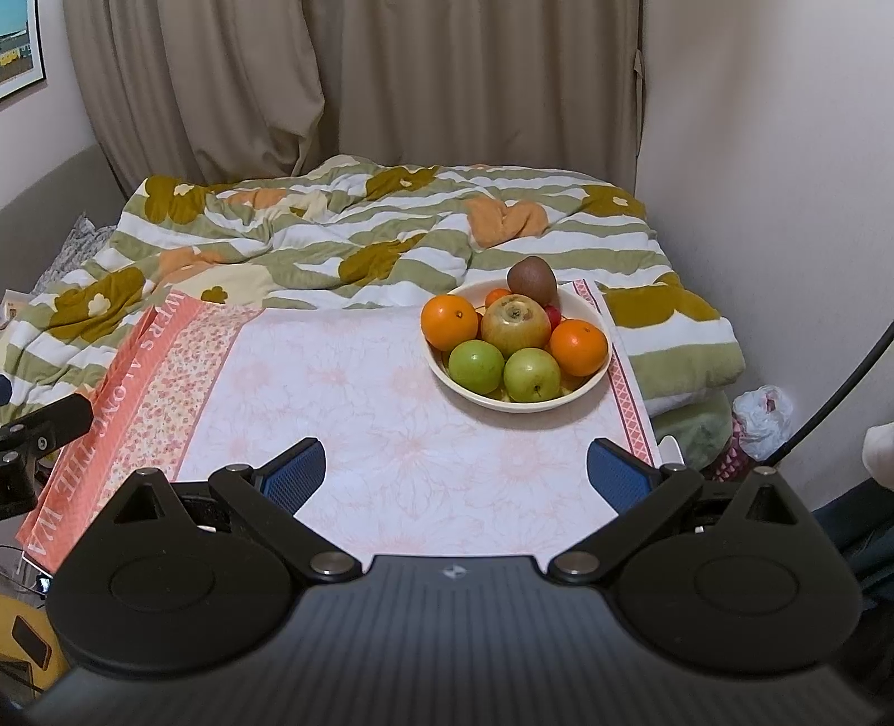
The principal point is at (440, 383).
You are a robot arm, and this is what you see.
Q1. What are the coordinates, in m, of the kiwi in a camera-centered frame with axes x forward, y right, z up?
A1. (0.454, 0.089, 0.069)

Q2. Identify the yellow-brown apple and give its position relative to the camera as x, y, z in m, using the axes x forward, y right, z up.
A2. (0.402, 0.061, 0.017)

